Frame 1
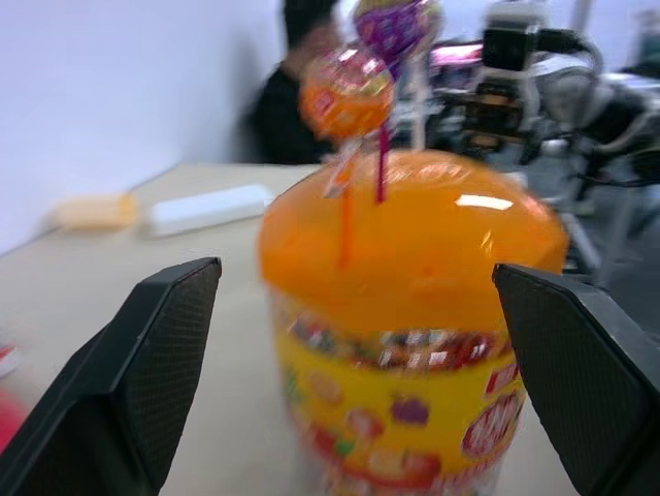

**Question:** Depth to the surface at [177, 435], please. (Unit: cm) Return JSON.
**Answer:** {"result_cm": 7.4}

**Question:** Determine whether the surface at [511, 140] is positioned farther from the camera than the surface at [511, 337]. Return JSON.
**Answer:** {"result": true}

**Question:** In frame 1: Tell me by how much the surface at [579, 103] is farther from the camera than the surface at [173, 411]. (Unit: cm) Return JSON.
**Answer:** {"result_cm": 30.9}

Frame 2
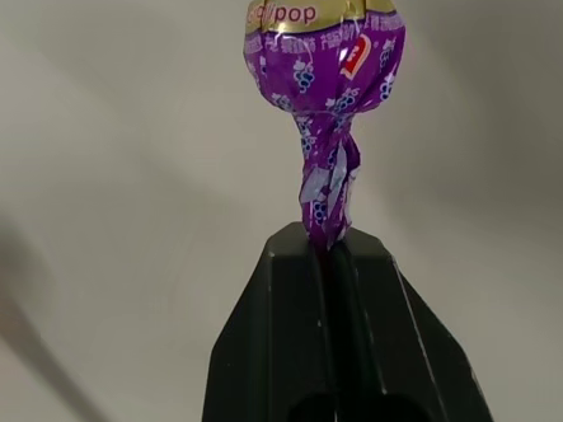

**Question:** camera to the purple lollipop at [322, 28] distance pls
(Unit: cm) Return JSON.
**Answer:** {"result_cm": 8.2}

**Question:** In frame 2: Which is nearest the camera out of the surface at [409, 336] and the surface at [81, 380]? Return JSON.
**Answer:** {"result": "surface at [409, 336]"}

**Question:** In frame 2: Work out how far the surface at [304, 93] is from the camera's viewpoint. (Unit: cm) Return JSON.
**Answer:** {"result_cm": 8.4}

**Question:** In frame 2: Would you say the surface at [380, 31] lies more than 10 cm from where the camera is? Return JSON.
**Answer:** {"result": false}

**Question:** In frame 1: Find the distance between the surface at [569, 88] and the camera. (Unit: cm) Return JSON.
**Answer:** {"result_cm": 37.6}

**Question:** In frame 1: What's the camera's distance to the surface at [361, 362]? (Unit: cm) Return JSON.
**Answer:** {"result_cm": 15.2}

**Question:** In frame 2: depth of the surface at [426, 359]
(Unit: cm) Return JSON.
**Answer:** {"result_cm": 6.4}

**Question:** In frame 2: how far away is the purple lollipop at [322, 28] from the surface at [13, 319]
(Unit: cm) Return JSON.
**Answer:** {"result_cm": 13.6}

